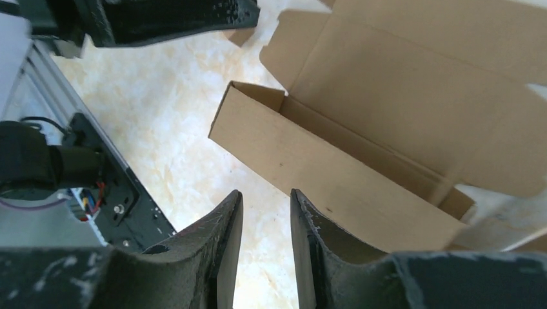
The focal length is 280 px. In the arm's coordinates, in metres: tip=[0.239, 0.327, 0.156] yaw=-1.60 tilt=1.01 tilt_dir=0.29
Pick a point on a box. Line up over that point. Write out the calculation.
Box: at (409, 117)
Going straight down, the gripper lands at: (331, 186)
Offset right in the picture: about 0.071 m
Offset up in the picture: about 0.061 m
Picture right, in the arm's axes = (cos(yaw), sin(yaw)) = (cos(-1.60), sin(-1.60)) = (-0.029, -1.000)
Picture up, in the arm's axes = (-sin(yaw), cos(yaw)) = (1.000, -0.029)
Move = offset right * picture right + offset up * picture up = 0.071 * (-0.029, -1.000) + 0.061 * (1.000, -0.029) = (0.059, -0.073) m
Target = tip + move = (0.239, 0.327) + (0.059, -0.073) = (0.298, 0.254) m
Length of the move = sqrt(0.059^2 + (-0.073)^2) = 0.094 m
Lined up before moving (within 0.02 m)? 0.094 >= 0.02, so no
